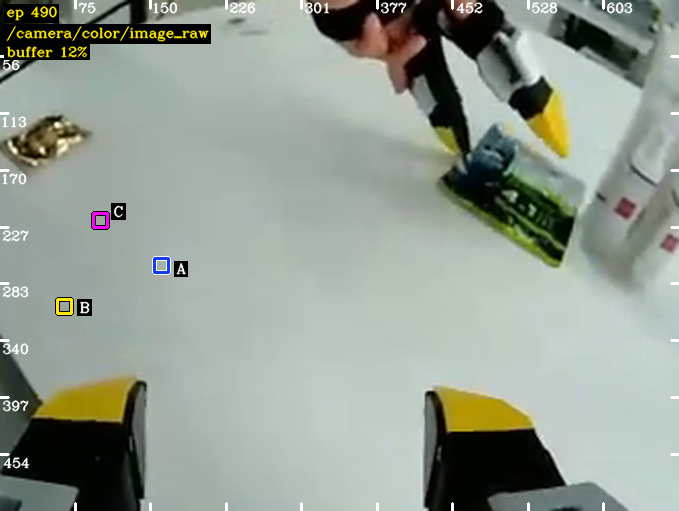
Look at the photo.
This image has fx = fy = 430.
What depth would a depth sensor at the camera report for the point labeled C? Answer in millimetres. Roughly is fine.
229 millimetres
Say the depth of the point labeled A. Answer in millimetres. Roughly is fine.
222 millimetres
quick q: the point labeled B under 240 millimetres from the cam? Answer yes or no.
yes
